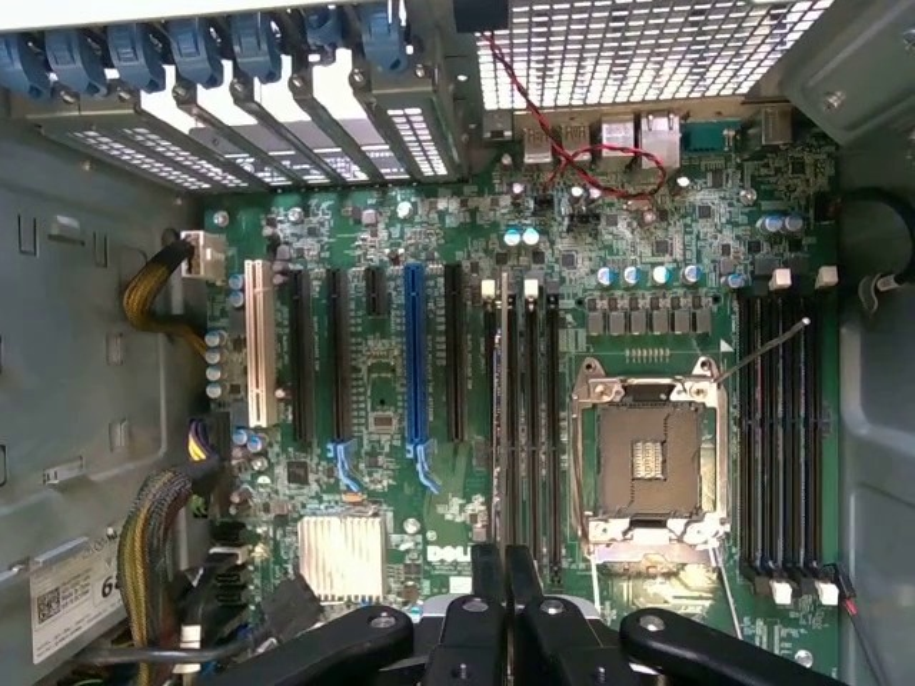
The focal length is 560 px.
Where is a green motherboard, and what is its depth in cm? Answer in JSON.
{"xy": [402, 285], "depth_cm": 29.4}
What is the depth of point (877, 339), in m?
0.248
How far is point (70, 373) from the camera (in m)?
0.221
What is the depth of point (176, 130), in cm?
21.1
